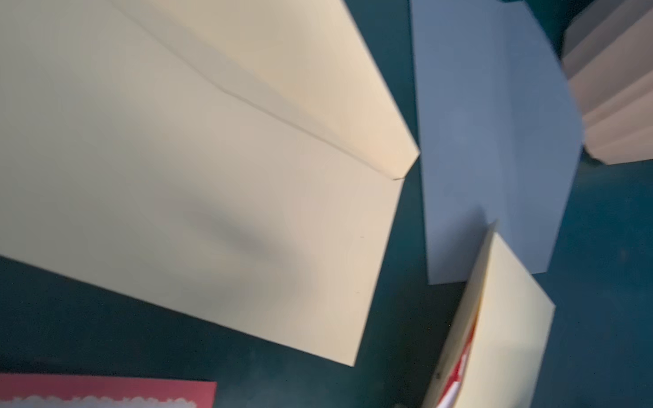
| direct distance the surface at (285, 85)–the surface at (77, 158) | 0.09 metres. |
| which farther the surface at (481, 261) vs the surface at (277, 63) | The surface at (481, 261). |
| measured depth of the surface at (77, 158) | 0.11 metres. |
| closer to camera (the surface at (103, 207) vs the surface at (285, 85)) | The surface at (103, 207). |
